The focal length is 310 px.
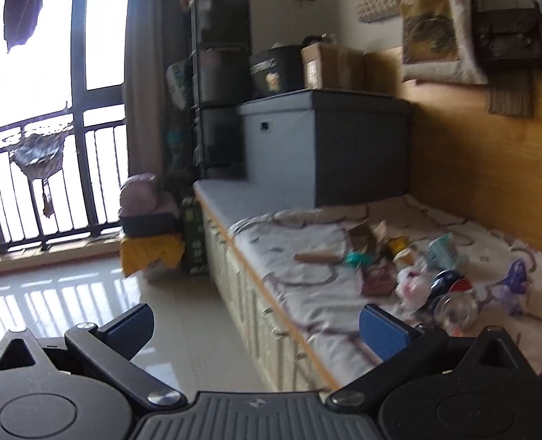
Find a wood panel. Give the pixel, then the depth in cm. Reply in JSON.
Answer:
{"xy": [508, 188], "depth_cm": 61.6}

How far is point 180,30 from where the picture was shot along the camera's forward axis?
5.432ft

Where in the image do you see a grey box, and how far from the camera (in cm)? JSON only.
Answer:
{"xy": [320, 147], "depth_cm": 81.0}

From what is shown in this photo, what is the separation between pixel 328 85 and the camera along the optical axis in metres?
1.016

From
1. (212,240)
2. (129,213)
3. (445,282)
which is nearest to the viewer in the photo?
(445,282)

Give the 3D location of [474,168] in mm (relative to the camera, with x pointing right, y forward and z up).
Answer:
(555, 709, 146)

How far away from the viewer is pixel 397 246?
0.595 meters

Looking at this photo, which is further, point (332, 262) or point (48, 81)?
point (48, 81)

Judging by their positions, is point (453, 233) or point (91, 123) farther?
point (91, 123)

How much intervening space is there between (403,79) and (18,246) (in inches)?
101.31

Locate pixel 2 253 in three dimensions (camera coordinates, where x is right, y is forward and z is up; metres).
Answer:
(-2.060, 1.729, -0.232)

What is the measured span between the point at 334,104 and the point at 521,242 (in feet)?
1.989

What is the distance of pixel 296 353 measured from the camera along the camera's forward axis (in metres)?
0.555

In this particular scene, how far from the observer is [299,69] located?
1089 millimetres

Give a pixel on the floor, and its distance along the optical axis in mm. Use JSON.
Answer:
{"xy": [49, 305], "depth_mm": 1352}

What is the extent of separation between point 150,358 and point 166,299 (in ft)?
1.420

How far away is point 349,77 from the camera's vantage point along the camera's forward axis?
104.1 centimetres

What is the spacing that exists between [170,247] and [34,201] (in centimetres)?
120.2

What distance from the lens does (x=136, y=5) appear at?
4.977ft

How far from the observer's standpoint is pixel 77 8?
1489 millimetres
